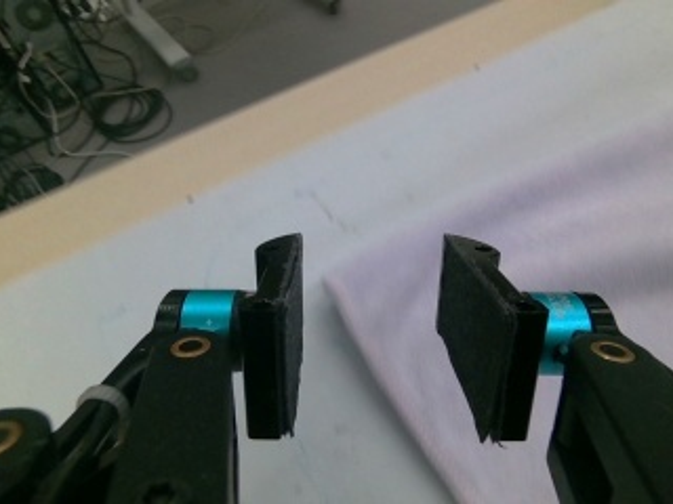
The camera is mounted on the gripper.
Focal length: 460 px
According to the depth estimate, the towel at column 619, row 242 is 21.2 centimetres from the camera.
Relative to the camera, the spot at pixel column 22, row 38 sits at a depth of 117.4 centimetres.
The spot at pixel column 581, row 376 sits 6.6 centimetres from the camera.
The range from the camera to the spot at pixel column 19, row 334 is 20.4 centimetres.
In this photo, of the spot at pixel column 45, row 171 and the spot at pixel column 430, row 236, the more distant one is the spot at pixel column 45, row 171.
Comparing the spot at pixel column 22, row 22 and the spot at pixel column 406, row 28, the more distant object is the spot at pixel column 406, row 28.
